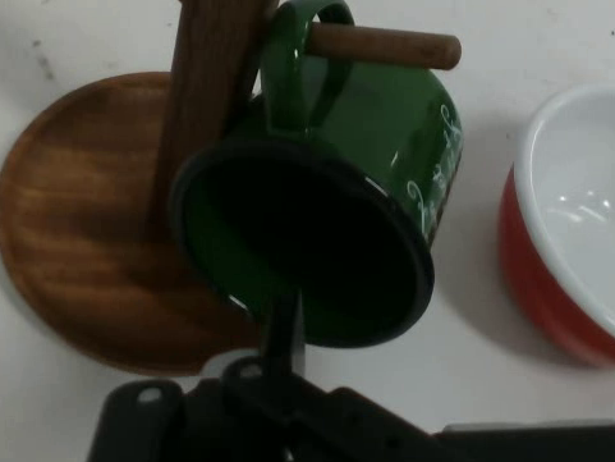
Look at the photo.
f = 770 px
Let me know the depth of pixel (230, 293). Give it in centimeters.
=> 30.0 cm
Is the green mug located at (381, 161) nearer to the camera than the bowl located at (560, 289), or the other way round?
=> the green mug
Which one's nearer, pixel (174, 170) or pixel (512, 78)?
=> pixel (174, 170)
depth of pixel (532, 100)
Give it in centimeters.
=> 45.7 cm
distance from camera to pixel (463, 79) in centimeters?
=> 44.8 cm
